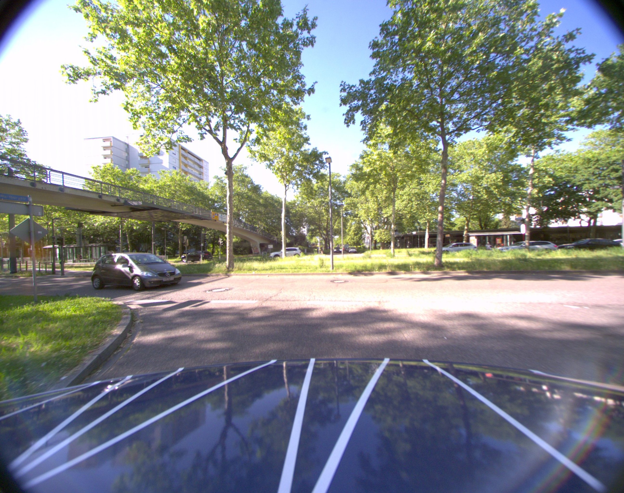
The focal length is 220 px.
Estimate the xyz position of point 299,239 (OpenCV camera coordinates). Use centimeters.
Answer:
(-441, -285, 6867)

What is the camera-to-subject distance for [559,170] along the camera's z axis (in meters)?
36.3

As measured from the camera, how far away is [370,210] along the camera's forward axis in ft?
140

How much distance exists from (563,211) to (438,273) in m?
40.0

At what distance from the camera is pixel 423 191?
35.5 meters

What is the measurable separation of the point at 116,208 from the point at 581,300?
26283 millimetres

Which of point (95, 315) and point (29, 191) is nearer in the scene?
point (95, 315)

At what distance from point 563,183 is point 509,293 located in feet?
144

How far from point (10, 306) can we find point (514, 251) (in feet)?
97.4

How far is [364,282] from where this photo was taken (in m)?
9.76

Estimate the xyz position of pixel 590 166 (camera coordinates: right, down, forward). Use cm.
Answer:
(3909, -1165, 3093)

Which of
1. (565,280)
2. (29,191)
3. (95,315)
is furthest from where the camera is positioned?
(29,191)

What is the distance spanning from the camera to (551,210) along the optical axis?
1349 inches

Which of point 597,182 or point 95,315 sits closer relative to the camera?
point 95,315

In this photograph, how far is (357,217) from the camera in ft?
162

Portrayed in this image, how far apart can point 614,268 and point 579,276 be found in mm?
1666

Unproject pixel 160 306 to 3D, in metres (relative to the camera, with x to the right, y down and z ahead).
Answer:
(-4.80, 1.80, 6.90)

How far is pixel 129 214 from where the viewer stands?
19459 millimetres

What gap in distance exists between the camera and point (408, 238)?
5644 centimetres

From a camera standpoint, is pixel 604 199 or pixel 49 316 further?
pixel 604 199

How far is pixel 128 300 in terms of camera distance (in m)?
8.00

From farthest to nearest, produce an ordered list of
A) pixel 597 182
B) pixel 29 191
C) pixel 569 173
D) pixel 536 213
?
pixel 536 213
pixel 569 173
pixel 597 182
pixel 29 191

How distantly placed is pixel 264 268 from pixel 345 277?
5333 millimetres
